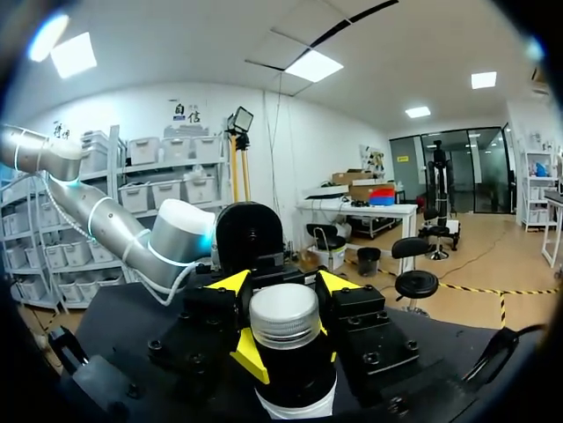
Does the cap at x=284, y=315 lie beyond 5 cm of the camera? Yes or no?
yes
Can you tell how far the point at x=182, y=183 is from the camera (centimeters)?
138.1 cm
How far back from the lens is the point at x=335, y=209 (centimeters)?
189.4 cm
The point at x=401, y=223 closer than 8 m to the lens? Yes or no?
yes
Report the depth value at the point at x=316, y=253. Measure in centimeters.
204.5 cm
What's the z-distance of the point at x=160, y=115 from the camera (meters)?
1.558 m
